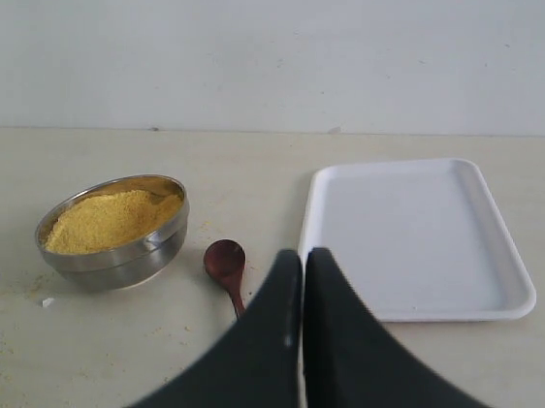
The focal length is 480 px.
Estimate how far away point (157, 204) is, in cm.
50.8
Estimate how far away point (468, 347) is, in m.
0.352
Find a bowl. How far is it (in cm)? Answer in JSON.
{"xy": [121, 266], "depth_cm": 42.0}
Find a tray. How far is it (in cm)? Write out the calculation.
Location: (415, 233)
Edges: (300, 242), (511, 239)
Size in the image = √((511 − 300)² + (242 − 239)²) = 211 px
Real size ≈ 19.6 cm
Distance from the camera = focal length × real size / size in the image = 480 × 19.6 / 211 = 44.6 cm
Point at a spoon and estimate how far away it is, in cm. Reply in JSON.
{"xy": [225, 257], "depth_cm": 46.5}
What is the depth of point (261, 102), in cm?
73.4
